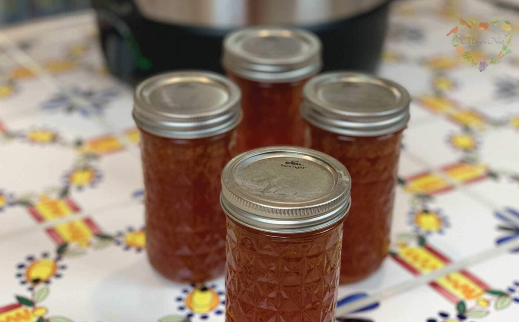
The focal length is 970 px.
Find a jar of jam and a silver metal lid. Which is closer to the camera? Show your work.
Jar of jam: pixel (186, 169), depth ≈ 62.2 cm
Silver metal lid: pixel (285, 189), depth ≈ 55.0 cm
Compare the depths: 55.0 < 62.2
Answer: silver metal lid
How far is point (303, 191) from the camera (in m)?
0.550
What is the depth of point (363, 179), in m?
0.630
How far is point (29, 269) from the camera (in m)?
0.668
